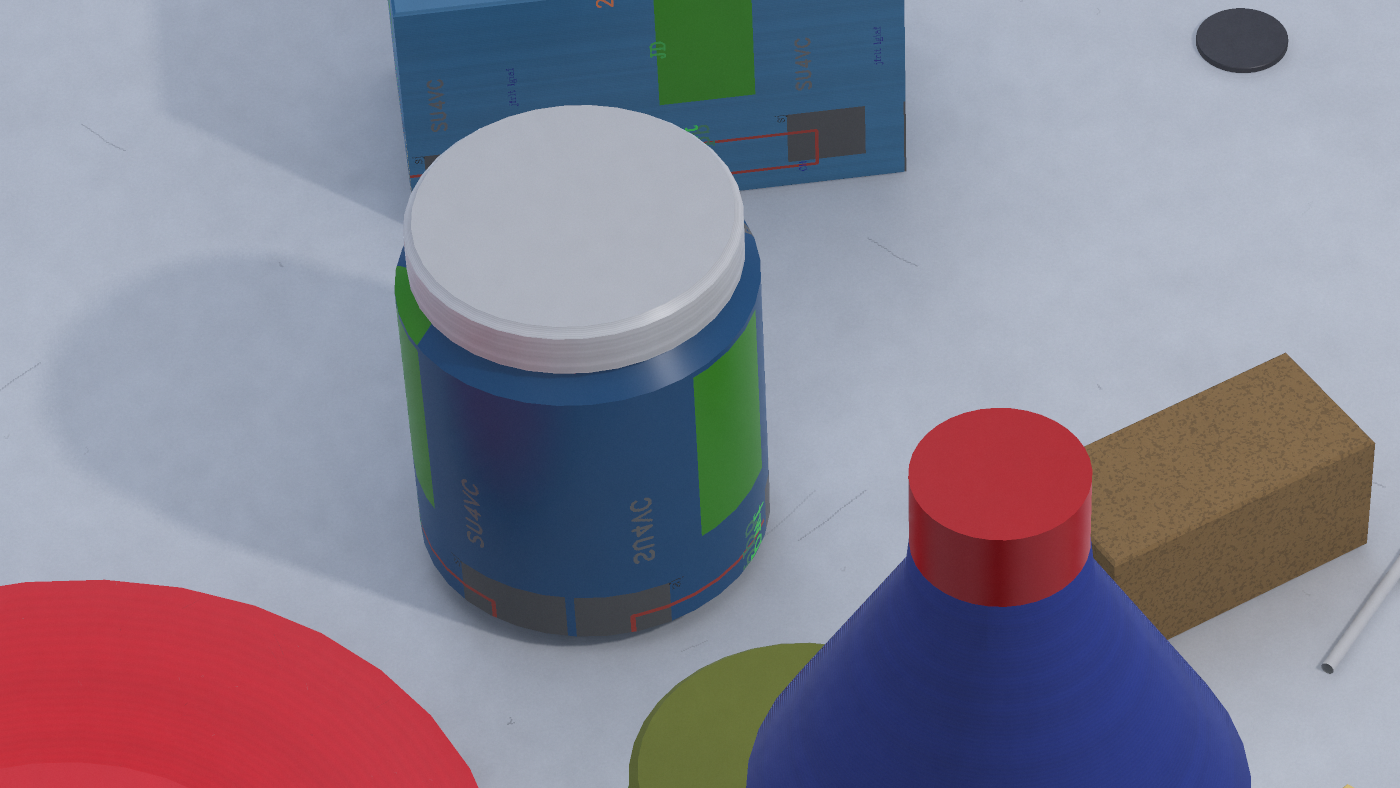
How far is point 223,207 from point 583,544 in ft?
0.637

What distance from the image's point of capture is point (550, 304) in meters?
1.142

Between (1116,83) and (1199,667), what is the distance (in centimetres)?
21.1

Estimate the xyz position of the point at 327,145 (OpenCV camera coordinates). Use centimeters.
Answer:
(-10.0, -6.7, 134.0)

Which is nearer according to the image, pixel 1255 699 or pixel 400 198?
pixel 1255 699

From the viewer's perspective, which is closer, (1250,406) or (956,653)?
(956,653)

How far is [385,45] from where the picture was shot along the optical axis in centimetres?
136.8

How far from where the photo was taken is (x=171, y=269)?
1.308m

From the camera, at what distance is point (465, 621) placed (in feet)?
3.991

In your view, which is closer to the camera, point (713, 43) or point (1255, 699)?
point (1255, 699)

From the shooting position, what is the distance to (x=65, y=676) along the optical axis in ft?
3.916

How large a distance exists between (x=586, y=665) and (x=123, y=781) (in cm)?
11.5

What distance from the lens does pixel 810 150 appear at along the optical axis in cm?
131.3

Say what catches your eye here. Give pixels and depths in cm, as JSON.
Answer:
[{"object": "coin", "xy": [1242, 40], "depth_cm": 135.3}]

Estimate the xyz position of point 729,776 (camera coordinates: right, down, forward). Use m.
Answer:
(0.006, 0.079, 1.029)

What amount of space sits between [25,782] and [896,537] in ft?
0.726

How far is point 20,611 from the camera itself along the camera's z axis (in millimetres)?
1203

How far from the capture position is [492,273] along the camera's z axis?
3.774ft
